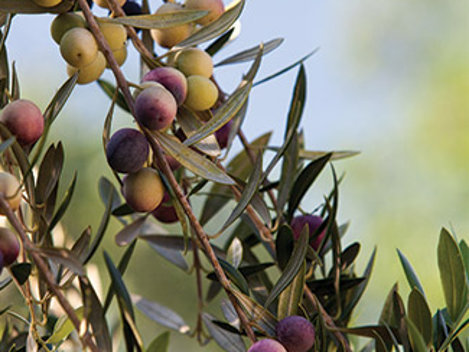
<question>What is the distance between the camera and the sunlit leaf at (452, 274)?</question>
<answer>About 0.530 metres</answer>
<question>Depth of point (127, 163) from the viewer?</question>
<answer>About 0.546 metres</answer>
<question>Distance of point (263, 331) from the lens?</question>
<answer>About 0.532 metres</answer>
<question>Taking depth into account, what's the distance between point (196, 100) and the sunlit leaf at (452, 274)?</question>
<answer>About 0.142 metres</answer>
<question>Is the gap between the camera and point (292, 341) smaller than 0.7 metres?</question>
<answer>Yes</answer>
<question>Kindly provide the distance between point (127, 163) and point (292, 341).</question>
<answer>About 0.105 metres</answer>
